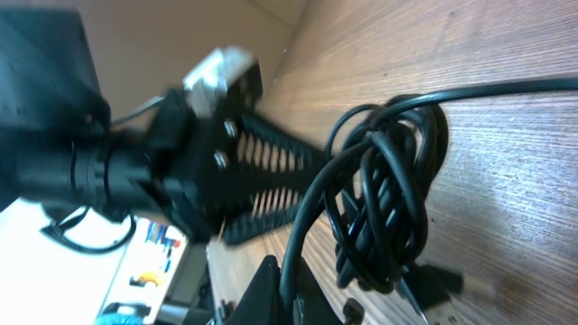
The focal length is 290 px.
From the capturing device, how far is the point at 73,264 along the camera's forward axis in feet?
5.937

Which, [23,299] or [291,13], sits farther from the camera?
[23,299]

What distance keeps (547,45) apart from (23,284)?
2.438m

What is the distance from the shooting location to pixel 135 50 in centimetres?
72.4

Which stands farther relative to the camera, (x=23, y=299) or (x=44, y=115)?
(x=23, y=299)

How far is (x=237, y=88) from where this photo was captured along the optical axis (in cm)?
21.6

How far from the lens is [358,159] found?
108mm

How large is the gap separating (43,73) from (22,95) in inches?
0.65

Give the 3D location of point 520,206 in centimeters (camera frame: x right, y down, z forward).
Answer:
(13.2, 2.5, 16.3)

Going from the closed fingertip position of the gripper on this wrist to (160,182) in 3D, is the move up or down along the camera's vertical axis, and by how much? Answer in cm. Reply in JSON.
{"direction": "up", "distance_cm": 2.4}

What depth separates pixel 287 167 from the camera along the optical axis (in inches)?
6.12

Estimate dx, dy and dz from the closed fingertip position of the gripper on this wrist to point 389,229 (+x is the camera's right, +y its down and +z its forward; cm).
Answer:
(3.8, -1.0, 1.2)

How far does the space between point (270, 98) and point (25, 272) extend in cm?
195.0

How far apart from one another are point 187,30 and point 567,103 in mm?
783

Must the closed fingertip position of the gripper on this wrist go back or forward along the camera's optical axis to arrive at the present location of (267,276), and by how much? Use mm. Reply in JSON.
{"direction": "back", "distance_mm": 19}

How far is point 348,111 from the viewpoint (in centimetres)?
35.2

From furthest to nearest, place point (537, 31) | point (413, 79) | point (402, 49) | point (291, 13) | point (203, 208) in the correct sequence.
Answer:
point (291, 13)
point (402, 49)
point (413, 79)
point (537, 31)
point (203, 208)

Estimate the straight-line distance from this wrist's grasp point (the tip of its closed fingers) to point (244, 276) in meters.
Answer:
0.426

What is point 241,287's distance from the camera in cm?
47.8

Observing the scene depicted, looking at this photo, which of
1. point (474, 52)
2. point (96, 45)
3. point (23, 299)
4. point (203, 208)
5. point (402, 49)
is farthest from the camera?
point (23, 299)

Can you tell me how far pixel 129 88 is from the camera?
0.731m

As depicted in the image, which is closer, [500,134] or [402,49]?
[500,134]

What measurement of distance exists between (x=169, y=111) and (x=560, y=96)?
0.720ft

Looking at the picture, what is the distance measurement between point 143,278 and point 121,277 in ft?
0.428

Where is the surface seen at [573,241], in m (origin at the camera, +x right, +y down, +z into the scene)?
(0.137, 0.038, 0.139)

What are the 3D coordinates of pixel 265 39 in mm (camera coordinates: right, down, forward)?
(-58, -342, 814)

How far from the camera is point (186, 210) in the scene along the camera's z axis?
0.498ft
